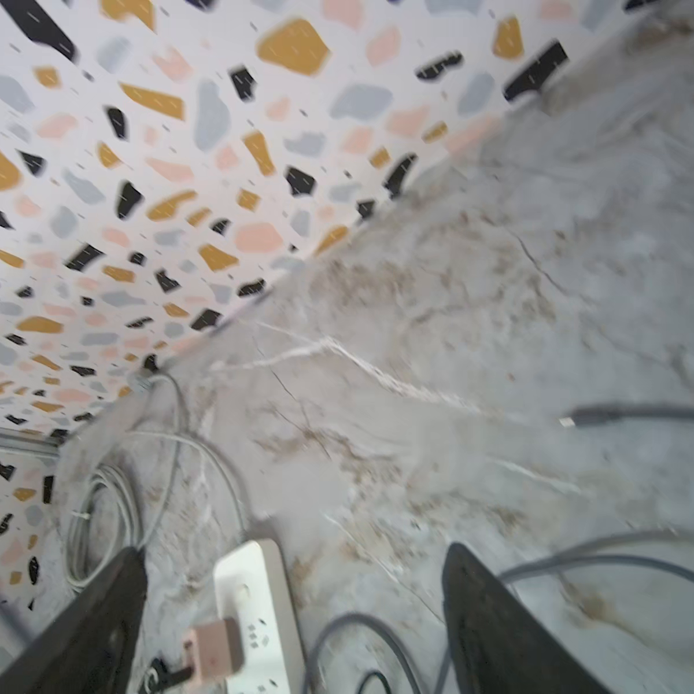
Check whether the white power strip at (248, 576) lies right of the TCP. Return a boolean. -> false
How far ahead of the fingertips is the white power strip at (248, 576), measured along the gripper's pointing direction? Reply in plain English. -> 0.182 meters.
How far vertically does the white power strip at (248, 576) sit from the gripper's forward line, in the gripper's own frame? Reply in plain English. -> Nudge it 0.270 meters down.
